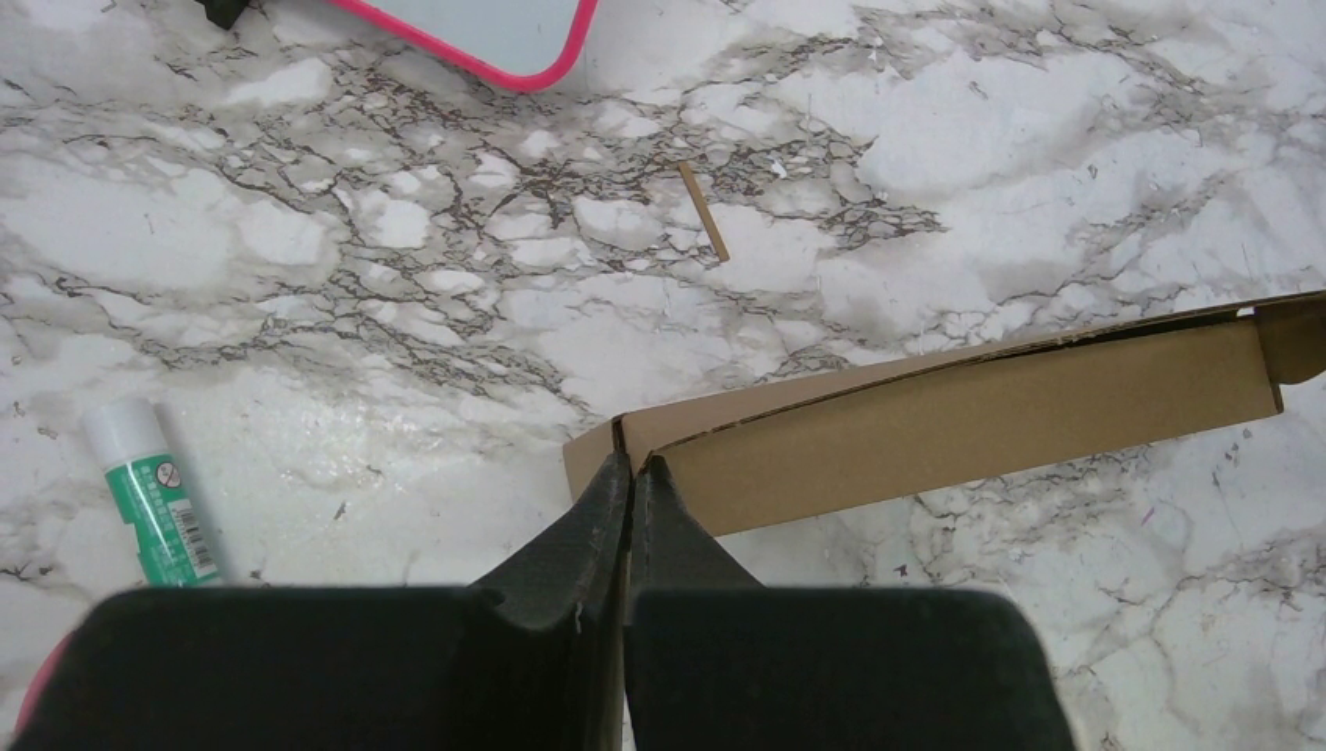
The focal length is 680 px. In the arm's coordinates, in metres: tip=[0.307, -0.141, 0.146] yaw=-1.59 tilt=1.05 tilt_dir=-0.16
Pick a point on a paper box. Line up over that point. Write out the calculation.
Paper box: at (970, 424)
Spot straight below the gripper: (569, 482)
Offset right in the picture ≈ 0.089 m
Offset up in the picture ≈ 0.012 m
Picture right, in the arm's axes = (cos(yaw), sin(yaw)) = (cos(-1.59), sin(-1.59)) = (-0.019, -1.000)
Picture up, in the arm's axes = (-sin(yaw), cos(yaw)) = (1.000, -0.019)
Move = offset right × picture right + offset up × picture up = 0.089 × (-0.019, -1.000) + 0.012 × (1.000, -0.019) = (0.010, -0.089) m
Target = tip + move = (0.307, -0.141) + (0.010, -0.089) = (0.317, -0.230) m
Distance to move = √(0.010² + (-0.089)²) = 0.090 m
Lined up to begin with (within 0.02 m)? 0.090 ≥ 0.02, so no
